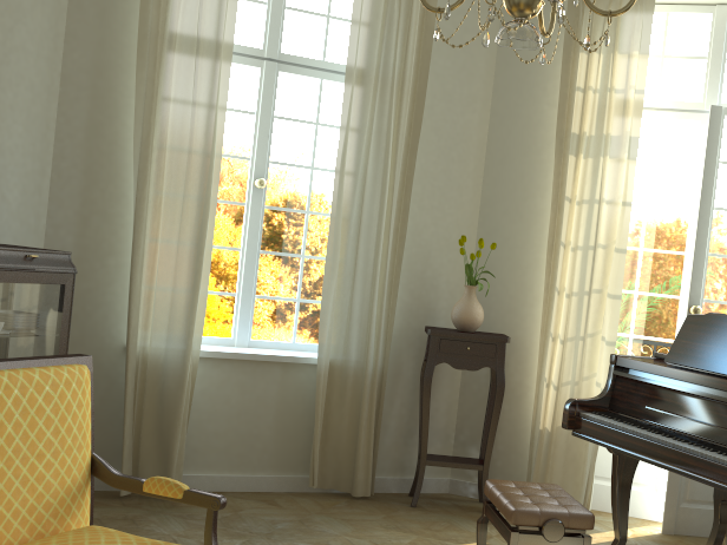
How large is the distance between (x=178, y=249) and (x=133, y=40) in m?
1.23

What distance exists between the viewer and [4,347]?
201 inches

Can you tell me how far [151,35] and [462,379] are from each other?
2.92 meters

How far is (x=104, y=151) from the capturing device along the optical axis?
6147 millimetres

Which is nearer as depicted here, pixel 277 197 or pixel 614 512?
pixel 614 512

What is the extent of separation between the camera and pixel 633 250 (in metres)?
6.85

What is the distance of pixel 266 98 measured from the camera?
674 centimetres

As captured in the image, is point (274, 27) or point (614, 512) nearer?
point (614, 512)

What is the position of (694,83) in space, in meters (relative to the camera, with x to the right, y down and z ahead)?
(2.16, -1.24, 6.72)

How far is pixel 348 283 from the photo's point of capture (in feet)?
21.5

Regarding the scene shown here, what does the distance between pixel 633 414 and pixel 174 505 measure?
104 inches

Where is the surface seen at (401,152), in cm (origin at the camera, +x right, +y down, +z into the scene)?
(24, -75, 659)

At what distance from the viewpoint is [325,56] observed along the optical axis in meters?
6.88

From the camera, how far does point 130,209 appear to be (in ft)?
20.4

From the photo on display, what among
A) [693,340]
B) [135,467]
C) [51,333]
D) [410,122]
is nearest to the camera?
[693,340]

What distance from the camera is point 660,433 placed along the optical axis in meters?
4.77

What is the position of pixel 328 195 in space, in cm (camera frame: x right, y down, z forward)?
(-23, -51, 695)

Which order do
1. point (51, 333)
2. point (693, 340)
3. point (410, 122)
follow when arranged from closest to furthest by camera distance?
point (693, 340) < point (51, 333) < point (410, 122)

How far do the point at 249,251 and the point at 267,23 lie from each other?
145cm

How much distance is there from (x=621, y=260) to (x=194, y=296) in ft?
8.49

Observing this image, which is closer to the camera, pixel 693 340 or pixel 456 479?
pixel 693 340

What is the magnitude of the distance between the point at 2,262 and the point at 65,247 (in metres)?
1.06

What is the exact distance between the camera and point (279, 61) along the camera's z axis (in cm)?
682
